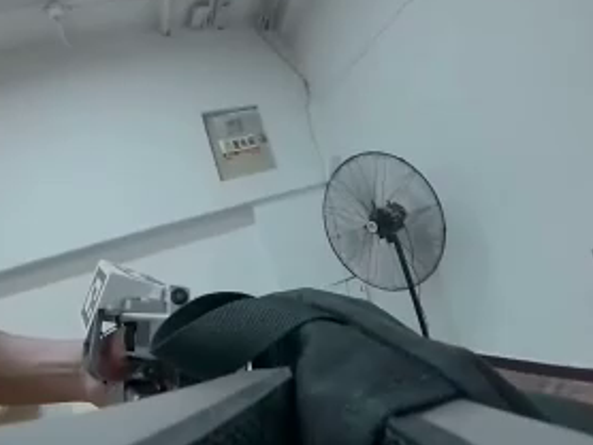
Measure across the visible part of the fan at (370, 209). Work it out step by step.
Actual span ~ 77.6 cm
Edges: (330, 175), (436, 267)
Span in the image = sqrt((436 - 330)**2 + (267 - 175)**2) = 140 px
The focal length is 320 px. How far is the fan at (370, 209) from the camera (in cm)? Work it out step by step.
Distance = focal length * actual span / span in the image = 320 * 77.6 / 140 = 177.4 cm
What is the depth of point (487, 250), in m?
1.608
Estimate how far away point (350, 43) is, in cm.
205.0
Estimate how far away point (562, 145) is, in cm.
113.2
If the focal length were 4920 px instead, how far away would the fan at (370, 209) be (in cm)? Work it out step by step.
Distance = focal length * actual span / span in the image = 4920 * 77.6 / 140 = 2727.1 cm
